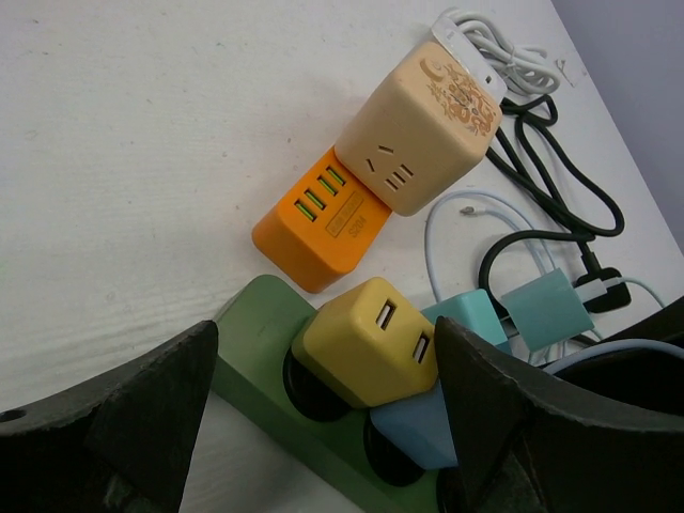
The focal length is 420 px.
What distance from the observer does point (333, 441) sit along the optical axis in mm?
164

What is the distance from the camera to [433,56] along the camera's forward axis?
0.197m

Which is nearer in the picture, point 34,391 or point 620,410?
point 620,410

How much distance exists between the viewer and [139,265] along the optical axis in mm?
178

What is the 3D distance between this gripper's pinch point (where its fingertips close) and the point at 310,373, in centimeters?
2.7

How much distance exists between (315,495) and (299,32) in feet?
0.936

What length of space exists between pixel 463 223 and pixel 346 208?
5.19 inches

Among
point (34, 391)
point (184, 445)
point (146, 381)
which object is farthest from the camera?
point (34, 391)

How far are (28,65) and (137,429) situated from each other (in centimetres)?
18.2

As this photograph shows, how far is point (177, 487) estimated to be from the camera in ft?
0.366

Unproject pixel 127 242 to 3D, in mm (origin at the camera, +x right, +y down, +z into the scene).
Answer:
(-96, -8, 179)

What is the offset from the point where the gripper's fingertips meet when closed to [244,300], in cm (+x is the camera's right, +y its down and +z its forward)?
(-3.4, -0.8, 2.0)

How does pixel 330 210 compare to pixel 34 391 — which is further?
pixel 330 210

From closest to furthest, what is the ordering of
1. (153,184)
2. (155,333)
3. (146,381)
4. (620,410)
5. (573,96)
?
1. (620,410)
2. (146,381)
3. (155,333)
4. (153,184)
5. (573,96)

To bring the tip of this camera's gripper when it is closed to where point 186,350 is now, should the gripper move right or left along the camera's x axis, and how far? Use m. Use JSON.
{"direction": "left", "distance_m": 0.038}

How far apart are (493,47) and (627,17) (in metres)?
0.402

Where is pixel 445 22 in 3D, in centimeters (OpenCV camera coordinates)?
(5.3, -13.0, 22.6)

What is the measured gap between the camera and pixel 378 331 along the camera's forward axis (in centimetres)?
13.9

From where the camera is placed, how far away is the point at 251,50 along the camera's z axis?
25.9cm

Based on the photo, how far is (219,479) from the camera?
166 mm

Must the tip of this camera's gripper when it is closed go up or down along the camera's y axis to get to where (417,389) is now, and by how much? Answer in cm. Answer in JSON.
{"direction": "down", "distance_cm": 2.0}

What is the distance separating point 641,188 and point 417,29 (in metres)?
0.397

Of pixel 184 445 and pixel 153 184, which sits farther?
pixel 153 184

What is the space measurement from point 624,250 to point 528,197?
0.547ft

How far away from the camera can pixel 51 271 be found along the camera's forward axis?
0.525 ft

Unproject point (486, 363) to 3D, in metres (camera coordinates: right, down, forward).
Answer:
(0.033, 0.025, 0.101)

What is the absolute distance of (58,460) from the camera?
6.5 cm
